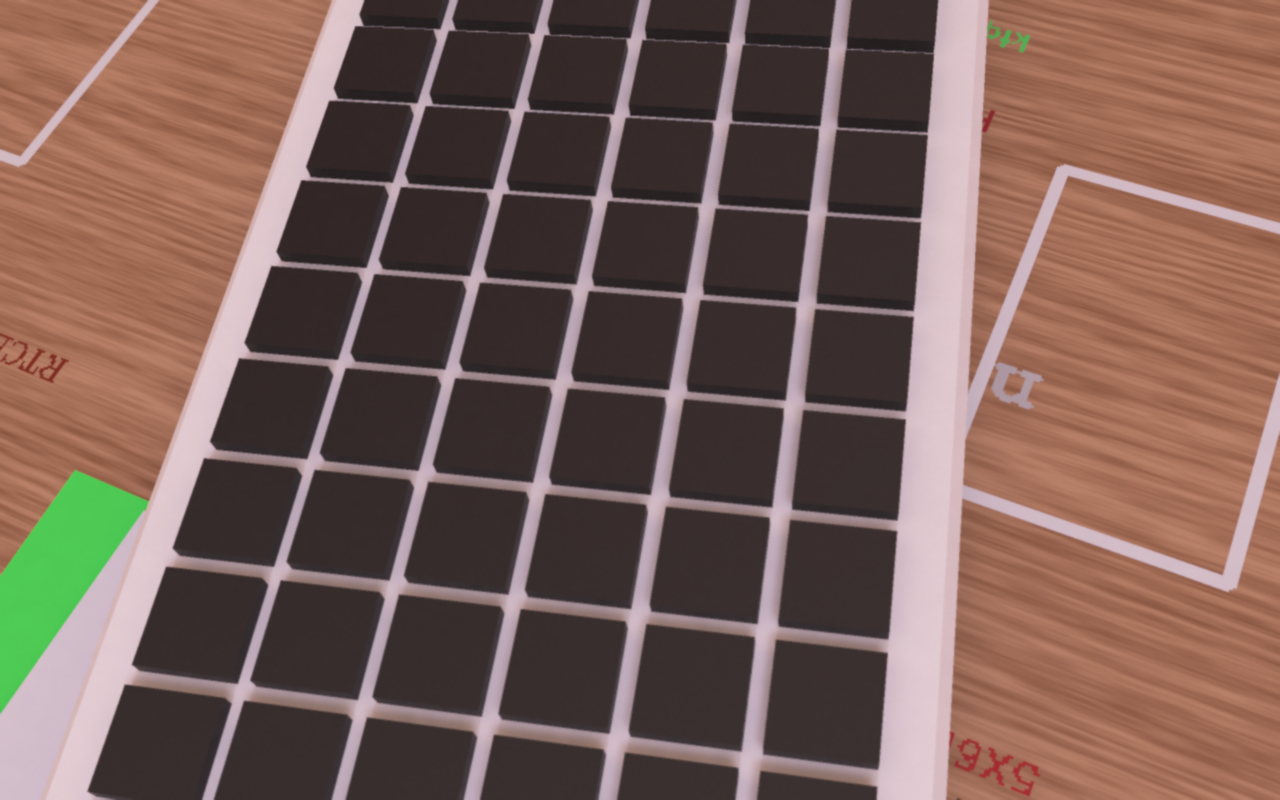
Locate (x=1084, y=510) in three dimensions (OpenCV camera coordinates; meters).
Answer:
(0.072, 0.018, 0.222)

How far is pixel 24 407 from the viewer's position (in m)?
0.25

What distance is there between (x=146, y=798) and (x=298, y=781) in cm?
2.2

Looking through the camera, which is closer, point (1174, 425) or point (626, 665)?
point (626, 665)

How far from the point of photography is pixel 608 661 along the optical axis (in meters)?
0.20

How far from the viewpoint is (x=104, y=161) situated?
282 mm

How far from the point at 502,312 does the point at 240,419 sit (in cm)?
4.6

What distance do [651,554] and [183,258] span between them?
120 millimetres

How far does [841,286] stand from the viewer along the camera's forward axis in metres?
0.23

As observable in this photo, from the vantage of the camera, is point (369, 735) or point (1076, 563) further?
point (1076, 563)

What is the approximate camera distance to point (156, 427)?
24.8 centimetres

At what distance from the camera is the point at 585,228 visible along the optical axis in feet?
0.78

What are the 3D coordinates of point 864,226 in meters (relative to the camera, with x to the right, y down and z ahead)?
(0.038, -0.029, 0.231)

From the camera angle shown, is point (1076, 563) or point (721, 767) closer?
point (721, 767)

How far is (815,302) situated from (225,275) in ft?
0.38

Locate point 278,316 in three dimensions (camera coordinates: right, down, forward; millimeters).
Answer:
(-62, -14, 234)

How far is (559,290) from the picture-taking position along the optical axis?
9.07 inches

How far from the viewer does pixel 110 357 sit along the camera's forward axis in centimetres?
25.7

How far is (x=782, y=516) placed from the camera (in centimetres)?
20.9

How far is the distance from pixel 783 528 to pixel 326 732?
0.242 ft

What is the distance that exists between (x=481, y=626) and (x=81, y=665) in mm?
72
